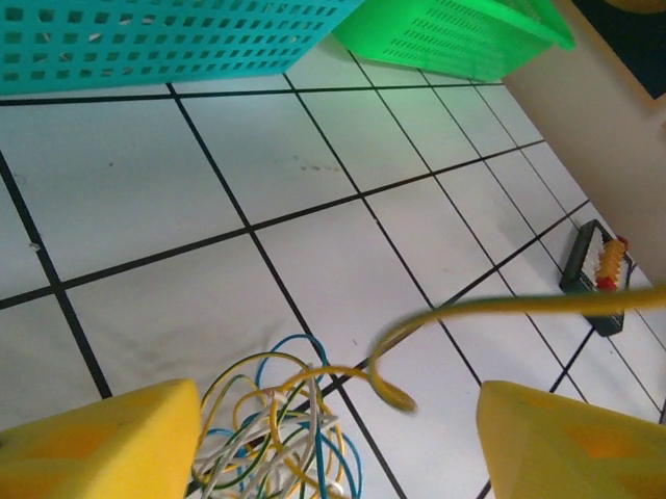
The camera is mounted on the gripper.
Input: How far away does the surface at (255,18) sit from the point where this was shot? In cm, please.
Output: 22.4 cm.
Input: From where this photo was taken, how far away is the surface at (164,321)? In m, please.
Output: 0.190 m.
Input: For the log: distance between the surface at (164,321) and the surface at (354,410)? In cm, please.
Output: 10.8 cm.
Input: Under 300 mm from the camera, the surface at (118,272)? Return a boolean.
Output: True
